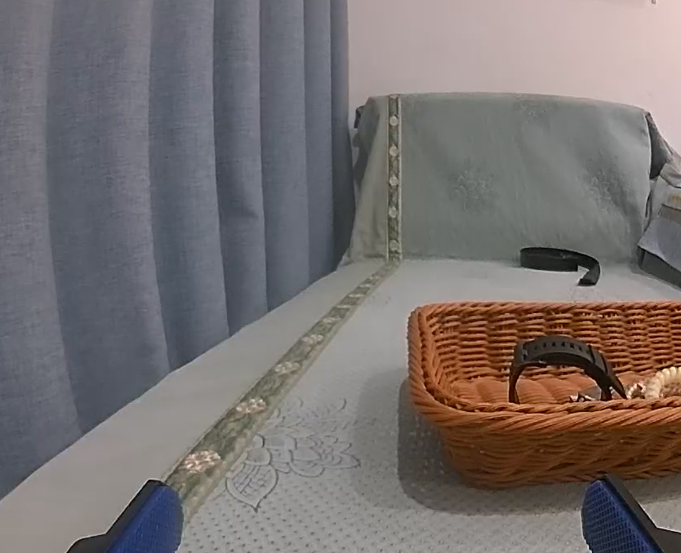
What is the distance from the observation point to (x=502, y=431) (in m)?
0.207

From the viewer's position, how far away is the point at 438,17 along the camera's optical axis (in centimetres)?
134.0

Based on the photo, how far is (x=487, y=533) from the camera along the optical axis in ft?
0.682

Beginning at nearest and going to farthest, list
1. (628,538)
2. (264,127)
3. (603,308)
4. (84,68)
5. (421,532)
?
(628,538) → (421,532) → (603,308) → (84,68) → (264,127)

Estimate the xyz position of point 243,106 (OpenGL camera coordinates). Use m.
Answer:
(-0.163, 0.286, -0.797)

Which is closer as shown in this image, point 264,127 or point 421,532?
point 421,532

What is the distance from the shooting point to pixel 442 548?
20.1 centimetres

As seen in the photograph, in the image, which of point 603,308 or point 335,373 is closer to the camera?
point 603,308

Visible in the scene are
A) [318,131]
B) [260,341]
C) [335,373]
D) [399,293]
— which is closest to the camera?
[335,373]

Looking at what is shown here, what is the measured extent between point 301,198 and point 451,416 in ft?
2.705

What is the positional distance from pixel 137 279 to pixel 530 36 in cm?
128.6

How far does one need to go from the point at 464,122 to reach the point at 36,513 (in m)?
1.235

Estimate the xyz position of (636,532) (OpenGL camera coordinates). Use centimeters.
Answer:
(5.5, -4.7, -7.3)

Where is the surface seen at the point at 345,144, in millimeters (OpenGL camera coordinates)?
(11, 372, -1381)

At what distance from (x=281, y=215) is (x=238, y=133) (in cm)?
20.0

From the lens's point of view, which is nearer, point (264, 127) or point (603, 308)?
point (603, 308)

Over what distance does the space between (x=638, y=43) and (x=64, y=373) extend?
5.217 ft

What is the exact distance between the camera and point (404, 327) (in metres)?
0.560

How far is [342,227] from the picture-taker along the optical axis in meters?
1.329

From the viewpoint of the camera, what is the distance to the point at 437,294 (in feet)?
2.492

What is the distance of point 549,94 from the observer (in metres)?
1.296

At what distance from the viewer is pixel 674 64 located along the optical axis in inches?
46.12

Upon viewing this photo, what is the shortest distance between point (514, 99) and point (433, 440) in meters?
1.141
